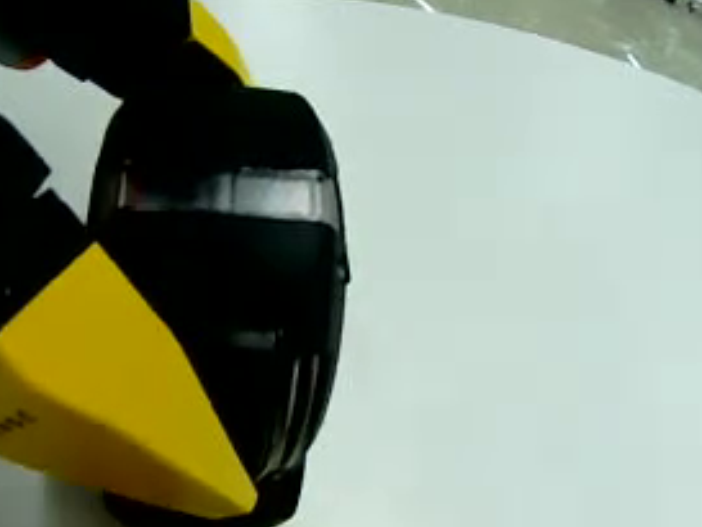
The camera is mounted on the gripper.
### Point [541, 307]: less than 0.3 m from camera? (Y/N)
Y.

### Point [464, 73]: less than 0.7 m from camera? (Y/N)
Y.

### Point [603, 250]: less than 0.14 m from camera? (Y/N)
N.

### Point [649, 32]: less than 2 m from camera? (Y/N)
N.

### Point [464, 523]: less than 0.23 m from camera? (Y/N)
Y.

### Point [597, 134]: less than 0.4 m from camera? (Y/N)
Y.

